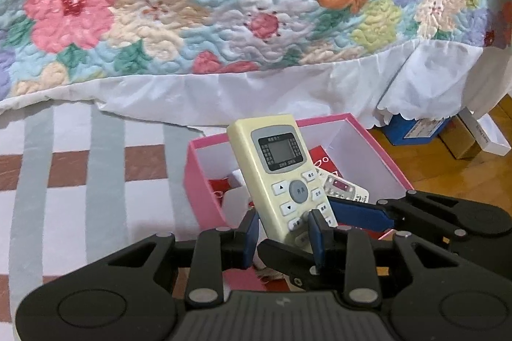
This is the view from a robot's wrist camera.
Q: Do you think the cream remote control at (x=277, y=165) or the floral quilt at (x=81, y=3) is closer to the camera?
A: That's the cream remote control.
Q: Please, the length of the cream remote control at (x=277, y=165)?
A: I'd say 7.8 centimetres.
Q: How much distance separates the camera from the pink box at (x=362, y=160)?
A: It's 45.4 centimetres away.
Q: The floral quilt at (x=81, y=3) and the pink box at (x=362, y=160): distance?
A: 51.7 centimetres or so.
